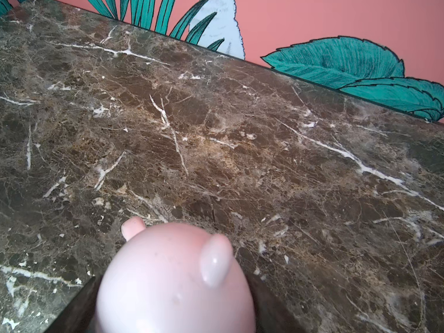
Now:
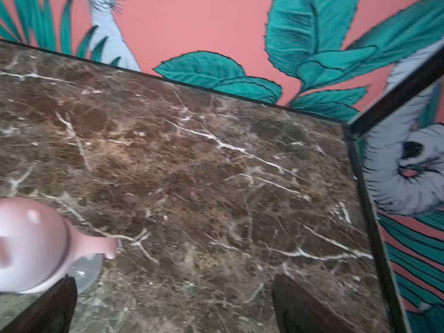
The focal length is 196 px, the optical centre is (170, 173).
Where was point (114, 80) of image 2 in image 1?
[216, 66]
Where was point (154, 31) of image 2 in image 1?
[281, 7]
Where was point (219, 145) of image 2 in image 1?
[360, 168]
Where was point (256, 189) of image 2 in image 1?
[427, 246]
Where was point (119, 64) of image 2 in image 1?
[219, 48]
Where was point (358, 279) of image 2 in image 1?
out of view
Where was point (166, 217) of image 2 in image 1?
[287, 259]
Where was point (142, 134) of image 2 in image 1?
[251, 137]
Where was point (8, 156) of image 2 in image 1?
[97, 139]
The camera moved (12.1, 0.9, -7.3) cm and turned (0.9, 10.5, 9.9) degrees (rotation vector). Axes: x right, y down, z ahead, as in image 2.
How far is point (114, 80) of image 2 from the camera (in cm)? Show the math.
In image 1: (216, 66)
Lens distortion: small, but non-square pixels can throw off triangulation
Depth ≈ 48.2 cm
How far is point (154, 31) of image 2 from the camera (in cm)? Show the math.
In image 1: (281, 7)
Lens distortion: small, but non-square pixels can throw off triangulation
Depth ≈ 45.6 cm
